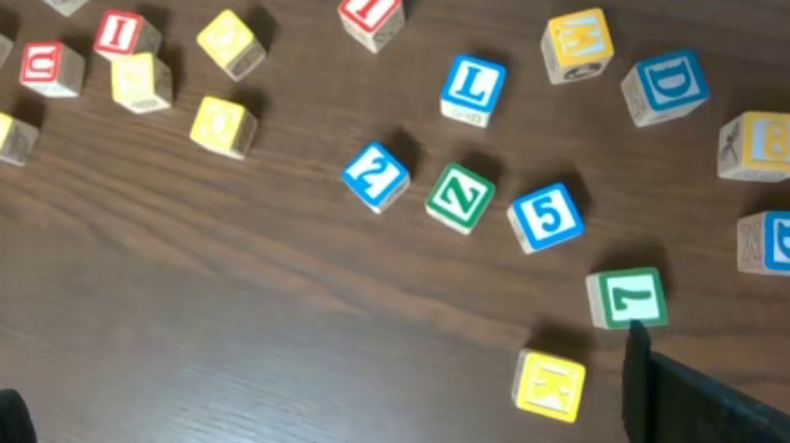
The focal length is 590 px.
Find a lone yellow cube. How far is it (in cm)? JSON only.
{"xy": [552, 384], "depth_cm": 30.8}
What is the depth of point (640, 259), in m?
0.335
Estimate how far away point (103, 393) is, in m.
0.397
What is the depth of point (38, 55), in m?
0.414
